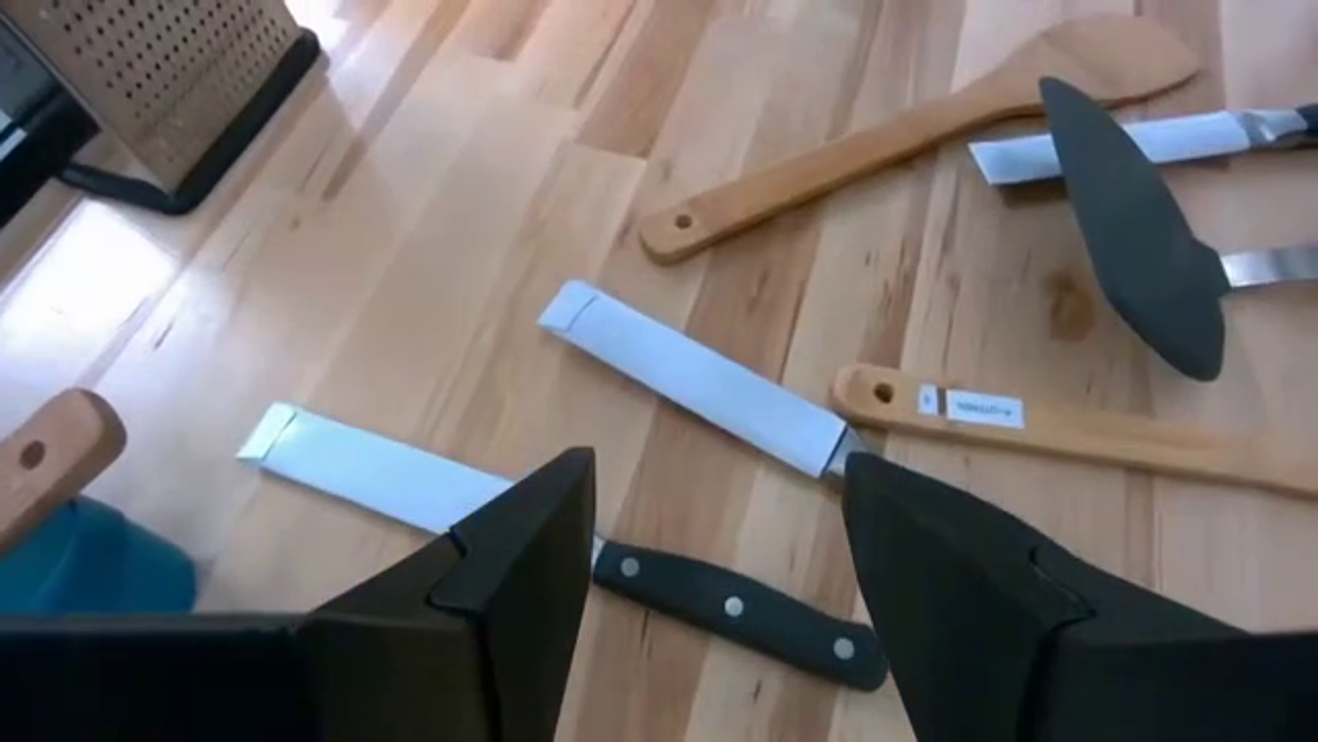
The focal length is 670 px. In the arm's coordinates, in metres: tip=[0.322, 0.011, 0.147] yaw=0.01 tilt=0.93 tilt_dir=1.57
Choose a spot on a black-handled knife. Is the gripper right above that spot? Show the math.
Black-handled knife: pixel (734, 609)
Going straight down, the gripper lands at: (688, 657)
Gap right in the image ≈ 0.015 m
Gap up in the image ≈ 0.013 m
Image right, in the arm's axes = (cos(yaw), sin(yaw)) = (cos(0.01), sin(0.01)) = (1.000, 0.010)
Image up, in the arm's axes = (-sin(yaw), cos(yaw)) = (-0.010, 1.000)
Move = gap right · image right + gap up · image up = 0.015 · (1.000, 0.010) + 0.013 · (-0.010, 1.000) = (0.015, 0.013) m
New position = tip + move = (0.322, 0.011) + (0.015, 0.013) = (0.337, 0.024) m
Length of the move = √(0.015² + 0.013²) = 0.01985 m
Lined up (within 0.02 m)? 0.01985 < 0.02, so yes
